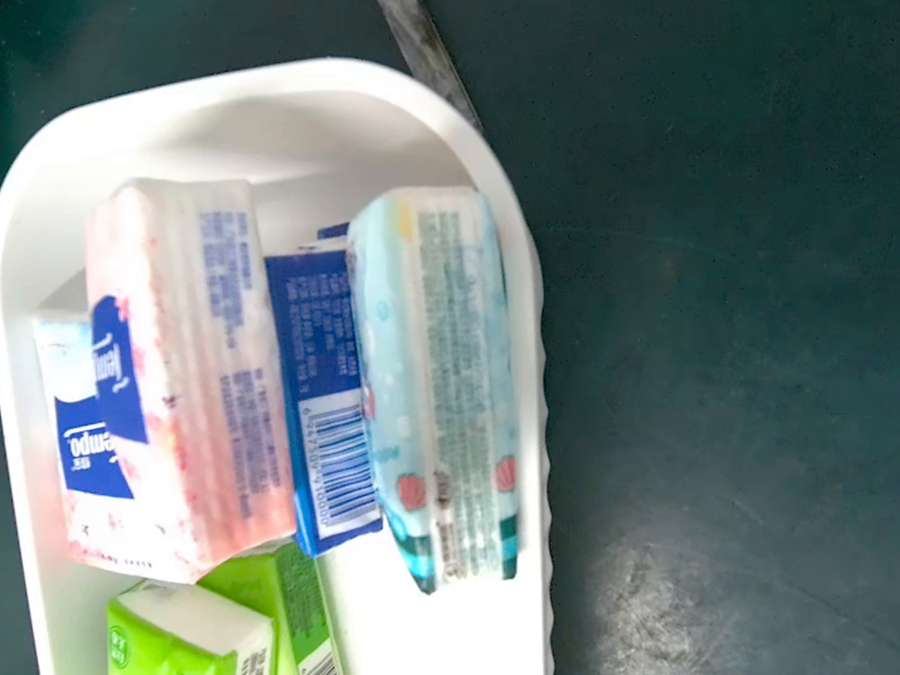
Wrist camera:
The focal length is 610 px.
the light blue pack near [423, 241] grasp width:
3.0 cm
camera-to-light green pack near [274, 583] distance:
20.7 cm
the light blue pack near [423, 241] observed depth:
11.4 cm
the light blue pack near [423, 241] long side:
7.4 cm
